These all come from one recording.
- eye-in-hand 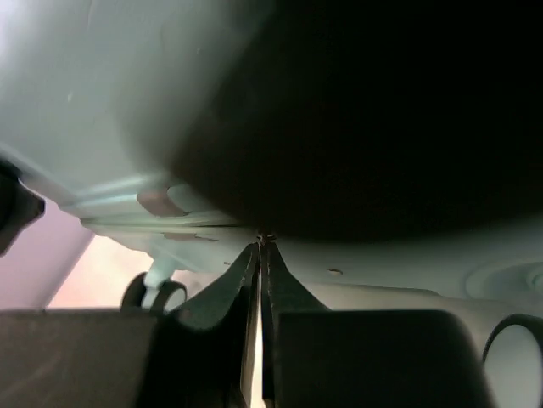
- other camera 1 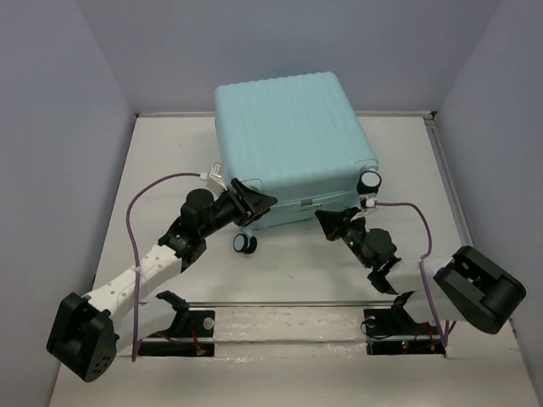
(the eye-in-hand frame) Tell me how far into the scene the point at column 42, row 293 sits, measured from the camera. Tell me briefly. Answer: 69.6 centimetres, roughly.
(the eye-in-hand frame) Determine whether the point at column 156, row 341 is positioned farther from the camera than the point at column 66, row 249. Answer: no
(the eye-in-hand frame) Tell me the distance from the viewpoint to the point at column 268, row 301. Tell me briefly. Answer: Somewhere near 8.6 centimetres.
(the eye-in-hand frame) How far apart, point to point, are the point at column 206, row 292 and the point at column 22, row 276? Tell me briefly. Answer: About 76.3 centimetres apart.
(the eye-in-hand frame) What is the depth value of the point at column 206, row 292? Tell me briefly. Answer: The camera is 9.1 centimetres from the point at column 206, row 292.
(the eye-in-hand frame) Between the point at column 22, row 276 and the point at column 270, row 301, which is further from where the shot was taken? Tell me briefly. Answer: The point at column 22, row 276, by depth.
